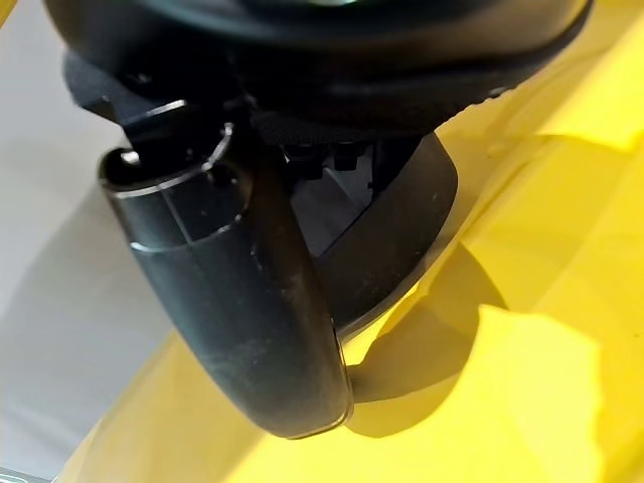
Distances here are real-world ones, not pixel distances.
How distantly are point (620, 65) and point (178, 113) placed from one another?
172mm

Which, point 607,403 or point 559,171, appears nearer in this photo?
point 607,403

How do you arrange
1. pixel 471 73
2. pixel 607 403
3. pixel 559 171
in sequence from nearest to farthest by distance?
pixel 471 73 → pixel 607 403 → pixel 559 171

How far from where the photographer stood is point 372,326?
121 millimetres

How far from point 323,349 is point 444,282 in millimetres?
62

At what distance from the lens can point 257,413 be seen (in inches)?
3.13

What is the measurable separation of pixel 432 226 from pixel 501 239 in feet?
0.08

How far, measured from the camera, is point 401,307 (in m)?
0.12

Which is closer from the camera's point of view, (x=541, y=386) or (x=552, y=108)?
(x=541, y=386)

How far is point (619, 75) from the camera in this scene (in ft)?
0.40

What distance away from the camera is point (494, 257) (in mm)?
113

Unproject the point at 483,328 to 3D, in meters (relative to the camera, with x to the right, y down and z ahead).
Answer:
(0.056, 0.027, 0.104)

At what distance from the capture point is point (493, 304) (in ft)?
0.35

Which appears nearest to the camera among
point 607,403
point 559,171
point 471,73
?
point 471,73

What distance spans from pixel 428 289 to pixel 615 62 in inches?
4.85

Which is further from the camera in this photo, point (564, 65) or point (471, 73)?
point (564, 65)

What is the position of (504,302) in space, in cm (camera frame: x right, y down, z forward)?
(6.4, 1.8, 10.5)

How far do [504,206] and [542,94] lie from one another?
6.1cm

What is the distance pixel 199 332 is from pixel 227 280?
0.02 metres

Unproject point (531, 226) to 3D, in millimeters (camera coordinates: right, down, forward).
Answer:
(78, -8, 113)

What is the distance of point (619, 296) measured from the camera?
3.64 inches

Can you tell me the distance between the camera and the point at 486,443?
9.2 cm

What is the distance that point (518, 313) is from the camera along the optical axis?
10.2 cm
